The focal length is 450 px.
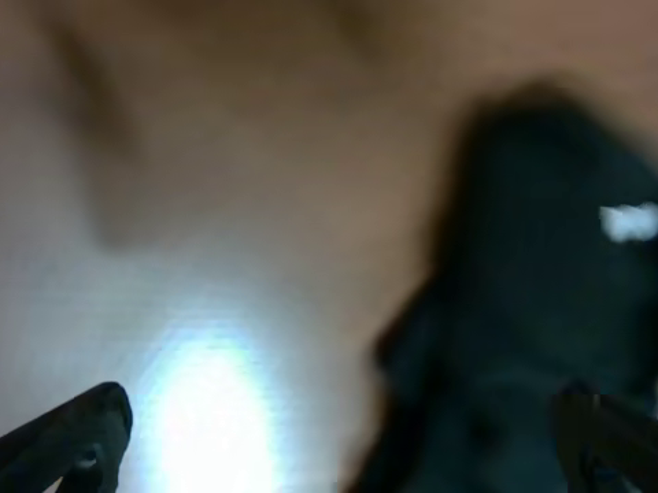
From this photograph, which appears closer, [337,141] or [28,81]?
[28,81]

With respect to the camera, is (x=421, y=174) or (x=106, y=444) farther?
(x=421, y=174)

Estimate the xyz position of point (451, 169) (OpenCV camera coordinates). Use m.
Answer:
(0.057, -0.036, 0.204)

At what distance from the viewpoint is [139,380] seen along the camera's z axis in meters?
0.179

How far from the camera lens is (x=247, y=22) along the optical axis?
16.2cm

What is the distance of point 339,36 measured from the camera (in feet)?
0.570

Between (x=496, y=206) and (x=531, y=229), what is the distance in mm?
23

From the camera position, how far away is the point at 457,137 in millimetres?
202

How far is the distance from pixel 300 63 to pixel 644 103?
0.195 metres

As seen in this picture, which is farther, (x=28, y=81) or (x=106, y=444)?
(x=28, y=81)

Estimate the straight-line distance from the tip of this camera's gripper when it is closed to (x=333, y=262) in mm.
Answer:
104

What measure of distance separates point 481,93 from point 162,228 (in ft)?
0.491

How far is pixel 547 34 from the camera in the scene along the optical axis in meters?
0.205

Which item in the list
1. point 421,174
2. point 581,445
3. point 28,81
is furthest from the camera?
point 421,174

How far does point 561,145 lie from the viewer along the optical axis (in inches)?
8.50

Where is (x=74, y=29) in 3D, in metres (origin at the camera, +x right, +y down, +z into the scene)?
(-0.082, -0.070, 0.145)

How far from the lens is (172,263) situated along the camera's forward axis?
0.566ft

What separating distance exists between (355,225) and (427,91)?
66mm

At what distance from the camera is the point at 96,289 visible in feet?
0.543

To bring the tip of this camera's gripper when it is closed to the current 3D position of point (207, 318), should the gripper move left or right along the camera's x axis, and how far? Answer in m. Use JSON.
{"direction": "left", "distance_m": 0.051}

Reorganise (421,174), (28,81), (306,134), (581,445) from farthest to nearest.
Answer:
(421,174) → (306,134) → (28,81) → (581,445)

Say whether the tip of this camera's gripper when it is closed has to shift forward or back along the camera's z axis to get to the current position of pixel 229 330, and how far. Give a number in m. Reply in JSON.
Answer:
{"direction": "forward", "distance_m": 0.091}

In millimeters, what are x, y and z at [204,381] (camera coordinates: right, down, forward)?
(-52, 57, 188)

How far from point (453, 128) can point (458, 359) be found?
0.111 metres

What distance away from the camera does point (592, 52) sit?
0.709 ft

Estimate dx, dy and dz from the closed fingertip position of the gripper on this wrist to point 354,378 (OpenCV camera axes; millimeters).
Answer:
(10, 29, 118)

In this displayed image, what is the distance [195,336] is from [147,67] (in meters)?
0.102
